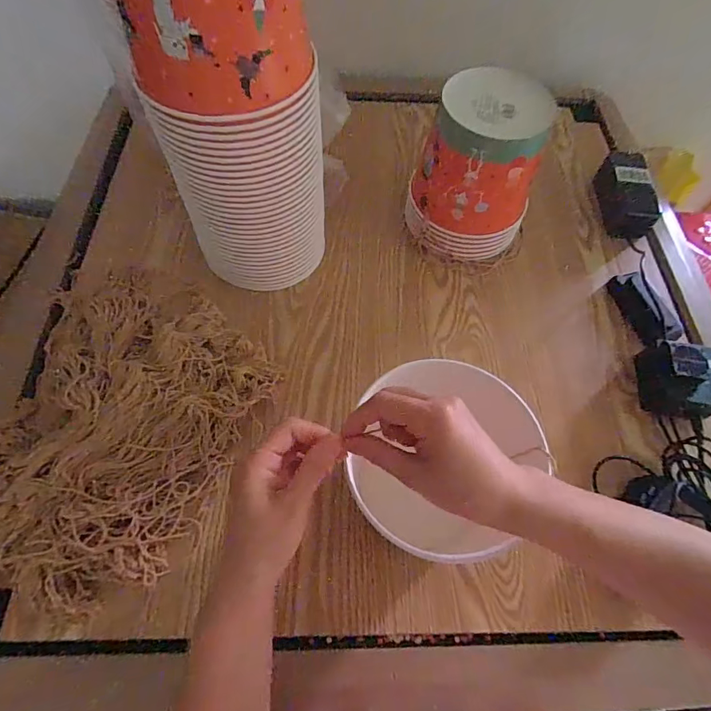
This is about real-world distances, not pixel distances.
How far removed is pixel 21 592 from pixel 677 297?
32.73 inches

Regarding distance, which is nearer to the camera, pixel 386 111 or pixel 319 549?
pixel 319 549

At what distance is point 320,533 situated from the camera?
1.451 ft

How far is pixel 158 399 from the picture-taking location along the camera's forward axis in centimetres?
44.1

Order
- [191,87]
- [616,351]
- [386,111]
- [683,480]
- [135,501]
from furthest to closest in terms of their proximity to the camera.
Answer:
[386,111]
[616,351]
[683,480]
[135,501]
[191,87]

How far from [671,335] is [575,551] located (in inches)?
14.68

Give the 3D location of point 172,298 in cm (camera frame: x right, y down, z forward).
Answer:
(-22.7, -7.1, 54.2)

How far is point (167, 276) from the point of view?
1.864ft

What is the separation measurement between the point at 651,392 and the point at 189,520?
53.4 centimetres

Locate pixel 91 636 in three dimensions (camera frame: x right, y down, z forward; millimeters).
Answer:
(-238, 253, 397)

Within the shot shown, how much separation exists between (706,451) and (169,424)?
558mm

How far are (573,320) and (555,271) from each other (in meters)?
0.079

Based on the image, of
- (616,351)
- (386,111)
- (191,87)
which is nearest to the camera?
(191,87)

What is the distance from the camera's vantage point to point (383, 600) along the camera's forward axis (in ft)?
1.391

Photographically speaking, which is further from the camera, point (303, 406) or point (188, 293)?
point (188, 293)

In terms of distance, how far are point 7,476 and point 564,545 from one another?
0.464 meters

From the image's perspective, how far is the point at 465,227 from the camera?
55.0 cm

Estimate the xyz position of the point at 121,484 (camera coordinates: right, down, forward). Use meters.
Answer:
(-0.221, 0.121, 0.414)

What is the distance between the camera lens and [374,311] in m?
0.569

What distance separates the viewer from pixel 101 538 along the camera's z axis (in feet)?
1.311

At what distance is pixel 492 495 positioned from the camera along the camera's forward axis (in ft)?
0.898

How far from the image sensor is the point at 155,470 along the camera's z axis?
429 millimetres

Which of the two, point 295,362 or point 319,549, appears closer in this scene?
point 319,549
